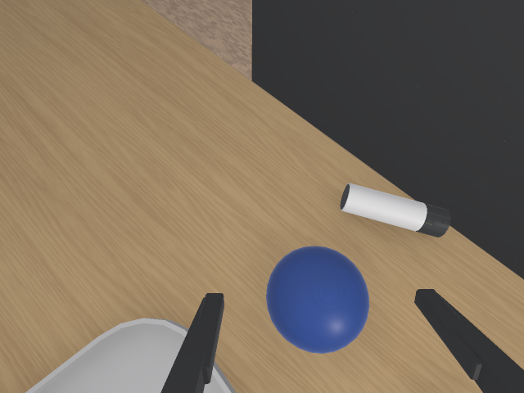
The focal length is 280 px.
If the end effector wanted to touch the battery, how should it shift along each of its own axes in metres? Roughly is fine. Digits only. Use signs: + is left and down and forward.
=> [-0.07, -0.01, +0.08]
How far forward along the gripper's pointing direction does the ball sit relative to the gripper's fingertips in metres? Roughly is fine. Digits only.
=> 0.01
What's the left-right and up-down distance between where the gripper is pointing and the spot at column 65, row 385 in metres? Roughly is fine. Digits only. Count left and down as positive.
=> [+0.14, +0.07]
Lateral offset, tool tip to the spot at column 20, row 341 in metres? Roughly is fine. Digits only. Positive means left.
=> +0.17
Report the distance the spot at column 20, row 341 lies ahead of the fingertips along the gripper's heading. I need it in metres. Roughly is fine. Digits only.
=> 0.03
